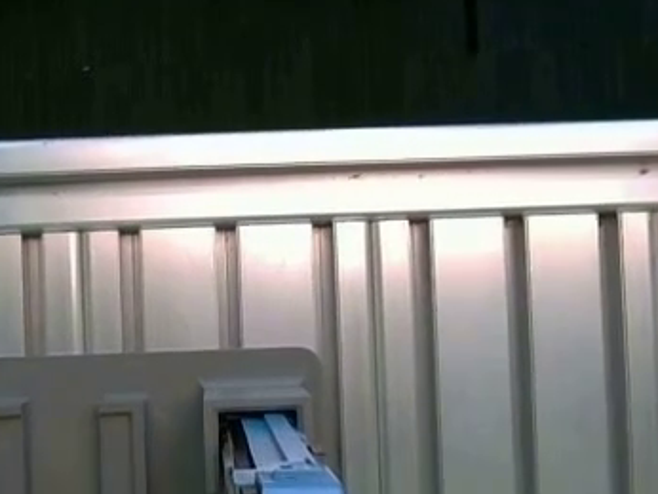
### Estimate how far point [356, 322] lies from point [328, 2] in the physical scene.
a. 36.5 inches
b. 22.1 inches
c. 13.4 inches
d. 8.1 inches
a.

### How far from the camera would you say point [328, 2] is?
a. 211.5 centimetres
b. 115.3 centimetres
b.

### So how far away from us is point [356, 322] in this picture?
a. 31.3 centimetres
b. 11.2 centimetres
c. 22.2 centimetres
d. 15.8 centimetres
a.

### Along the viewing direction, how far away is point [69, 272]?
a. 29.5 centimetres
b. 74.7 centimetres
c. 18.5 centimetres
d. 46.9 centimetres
a.

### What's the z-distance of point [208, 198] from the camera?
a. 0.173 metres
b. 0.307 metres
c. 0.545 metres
b.

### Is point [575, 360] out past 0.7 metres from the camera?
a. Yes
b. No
b.

